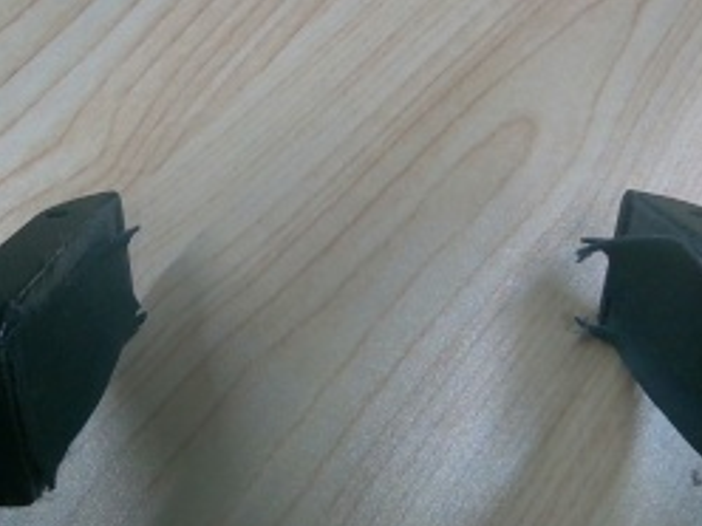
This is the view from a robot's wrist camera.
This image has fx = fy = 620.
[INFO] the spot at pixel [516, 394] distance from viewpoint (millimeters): 99
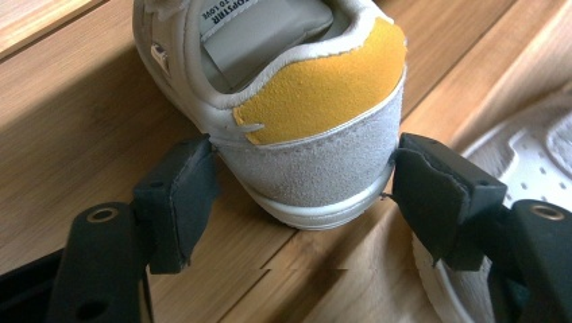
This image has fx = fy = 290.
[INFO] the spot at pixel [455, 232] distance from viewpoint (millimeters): 75
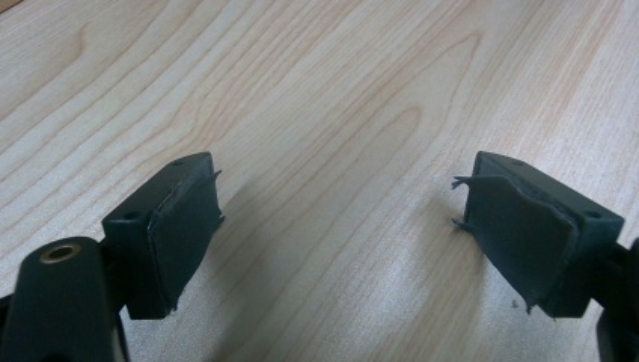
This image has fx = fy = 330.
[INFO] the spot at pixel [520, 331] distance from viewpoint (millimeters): 90
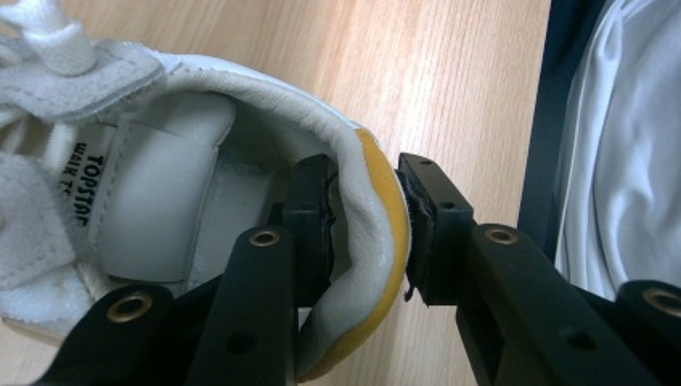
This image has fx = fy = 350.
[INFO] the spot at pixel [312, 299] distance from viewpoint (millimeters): 83
